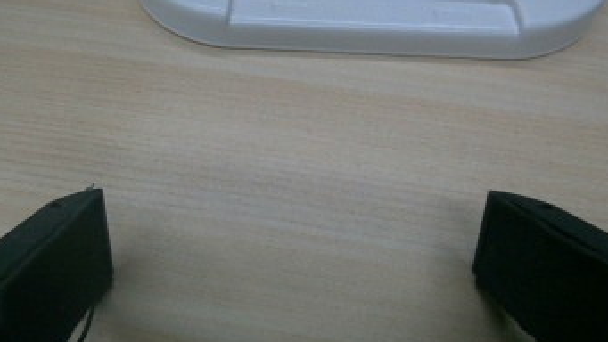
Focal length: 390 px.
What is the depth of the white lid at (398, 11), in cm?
12.8
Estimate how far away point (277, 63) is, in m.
0.13
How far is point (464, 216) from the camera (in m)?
0.10
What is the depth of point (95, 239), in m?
0.08
